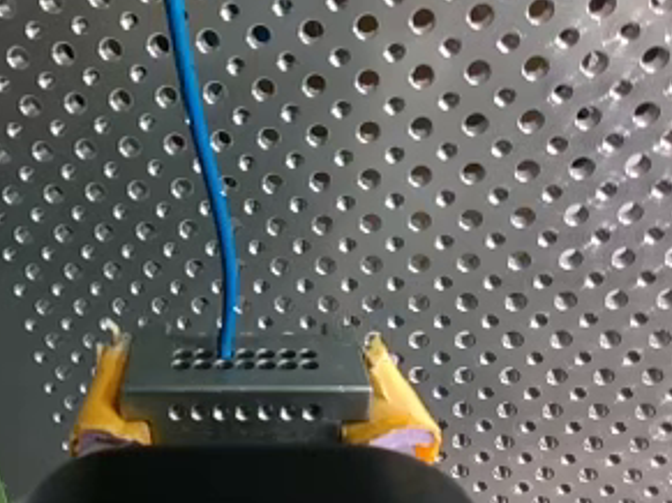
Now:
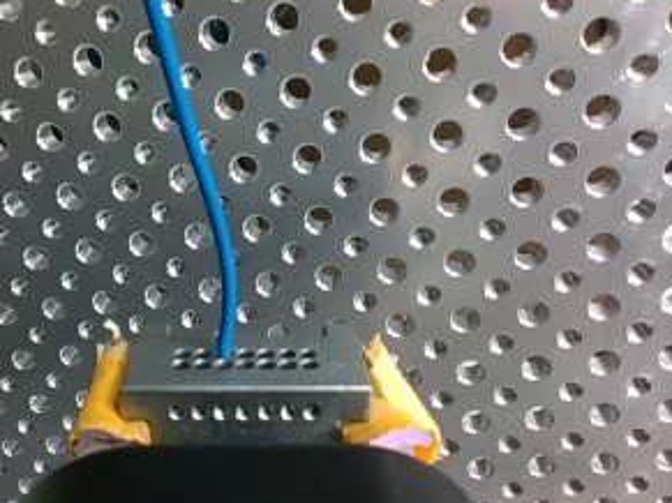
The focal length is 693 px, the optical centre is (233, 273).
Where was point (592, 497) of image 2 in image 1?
[497, 403]
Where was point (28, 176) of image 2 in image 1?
[97, 127]
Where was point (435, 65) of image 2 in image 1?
[417, 75]
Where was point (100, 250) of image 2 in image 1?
[147, 190]
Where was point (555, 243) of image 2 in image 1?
[489, 213]
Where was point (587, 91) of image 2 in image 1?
[522, 105]
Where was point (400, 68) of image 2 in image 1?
[392, 75]
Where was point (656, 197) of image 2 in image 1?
[563, 185]
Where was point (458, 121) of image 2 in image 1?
[429, 118]
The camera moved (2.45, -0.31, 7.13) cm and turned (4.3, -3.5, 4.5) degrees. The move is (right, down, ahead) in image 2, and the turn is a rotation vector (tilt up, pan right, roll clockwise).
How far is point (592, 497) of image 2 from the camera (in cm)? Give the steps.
Same point in image 1: (497, 403)
Lens distortion: small
Corrected for the turn = (497, 403) rotated by (-4.3, 3.5, -4.5) degrees = (563, 438)
Disparity in y = 438 - 497 = -59 px
Pixels from centre = 438 - 273 = 165 px
Depth = (focal length * move down - pixels from centre * move ahead) / disparity = (693 * (-0.31) - 165 * 7.13) / (-59) = (-214.83 - 1176.45) / (-59) = -1391.28 / (-59) = 23.6 cm
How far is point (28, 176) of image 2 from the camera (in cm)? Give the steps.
Same point in image 1: (97, 127)
Lens distortion: small
Corrected for the turn = (97, 127) rotated by (-4.3, 3.5, -4.5) degrees = (133, 191)
Disparity in x = 133 - 28 = 105 px
Pixels from centre = 133 - 233 = -100 px
Depth = (focal length * move right - pixels from centre * move ahead) / disparity = (693 * 2.45 - (-100) * 7.13) / 105 = (1697.85 - (-713)) / 105 = 2410.85 / 105 = 23.0 cm
